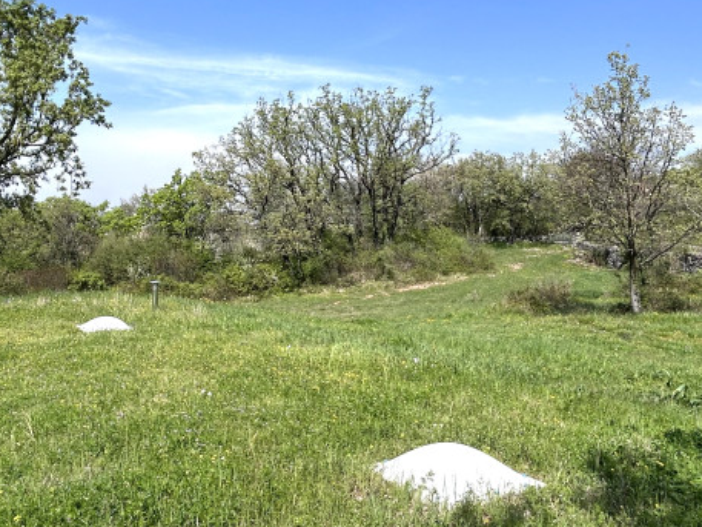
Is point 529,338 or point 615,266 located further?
point 615,266

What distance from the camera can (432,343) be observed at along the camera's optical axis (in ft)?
37.4

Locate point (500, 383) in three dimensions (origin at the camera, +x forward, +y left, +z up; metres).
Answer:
(8.12, -1.94, -1.58)

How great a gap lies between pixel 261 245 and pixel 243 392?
926 inches

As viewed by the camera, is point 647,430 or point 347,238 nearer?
point 647,430

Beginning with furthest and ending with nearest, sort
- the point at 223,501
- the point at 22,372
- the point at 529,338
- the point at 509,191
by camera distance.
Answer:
the point at 509,191 > the point at 529,338 > the point at 22,372 > the point at 223,501

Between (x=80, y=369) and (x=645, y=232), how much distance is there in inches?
594

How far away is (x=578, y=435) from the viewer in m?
5.98

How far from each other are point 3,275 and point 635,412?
20.5 metres

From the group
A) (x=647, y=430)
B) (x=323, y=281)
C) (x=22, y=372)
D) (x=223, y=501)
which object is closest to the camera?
(x=223, y=501)

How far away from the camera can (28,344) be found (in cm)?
943

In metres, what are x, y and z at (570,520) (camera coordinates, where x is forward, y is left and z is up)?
(4.11, -1.41, -1.67)

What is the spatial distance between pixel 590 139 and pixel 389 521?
606 inches

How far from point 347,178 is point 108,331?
80.5ft

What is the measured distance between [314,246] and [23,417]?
24.7m

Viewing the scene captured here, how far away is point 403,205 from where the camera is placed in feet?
114

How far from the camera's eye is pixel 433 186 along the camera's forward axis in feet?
138

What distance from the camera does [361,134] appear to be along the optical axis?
33.2 m

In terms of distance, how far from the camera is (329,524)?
391cm

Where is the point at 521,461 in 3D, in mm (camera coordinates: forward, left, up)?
(5326, -1439, -1697)

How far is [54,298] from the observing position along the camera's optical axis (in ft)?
48.7

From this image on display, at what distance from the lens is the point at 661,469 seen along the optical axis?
5.01m

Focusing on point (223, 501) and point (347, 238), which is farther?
point (347, 238)
